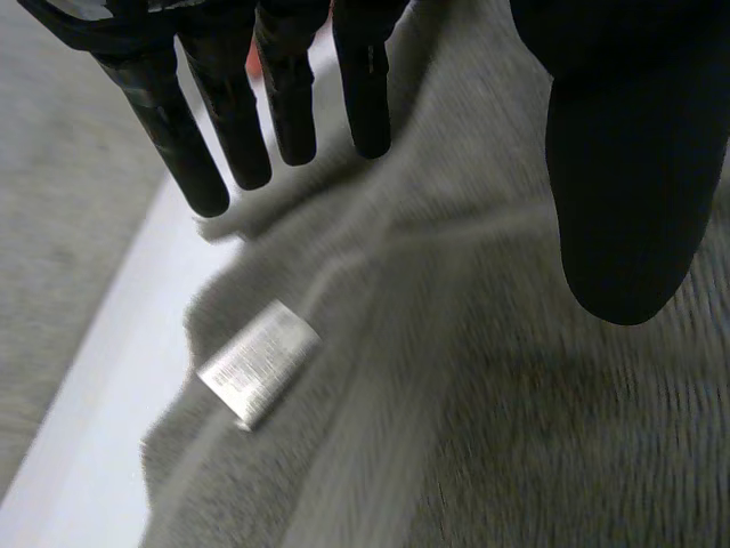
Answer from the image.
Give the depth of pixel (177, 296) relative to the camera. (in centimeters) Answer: 43.0 centimeters
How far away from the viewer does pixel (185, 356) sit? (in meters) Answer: 0.350 meters
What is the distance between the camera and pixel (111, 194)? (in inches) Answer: 27.2 inches
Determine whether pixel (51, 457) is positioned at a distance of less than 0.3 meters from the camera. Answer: No
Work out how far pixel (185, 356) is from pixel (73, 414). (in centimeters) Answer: 21.7 centimeters
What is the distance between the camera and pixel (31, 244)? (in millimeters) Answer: 582 millimeters
